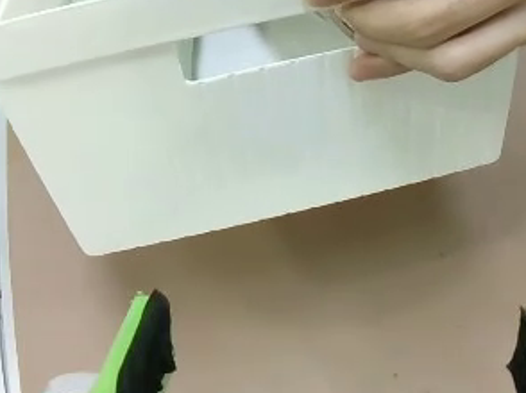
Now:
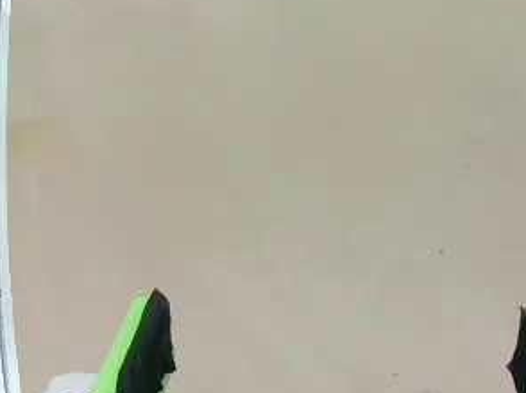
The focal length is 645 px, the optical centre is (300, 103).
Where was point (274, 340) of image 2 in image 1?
[274, 341]
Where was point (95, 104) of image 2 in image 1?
hidden
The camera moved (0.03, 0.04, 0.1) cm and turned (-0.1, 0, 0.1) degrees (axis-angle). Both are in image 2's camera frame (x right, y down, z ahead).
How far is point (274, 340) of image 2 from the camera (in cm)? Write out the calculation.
In image 1: (274, 341)
Lens distortion: too large to triangulate
Depth ≈ 45.6 cm
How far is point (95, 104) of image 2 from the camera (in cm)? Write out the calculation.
In image 1: hidden, so can't triangulate
Depth ≈ 58.3 cm
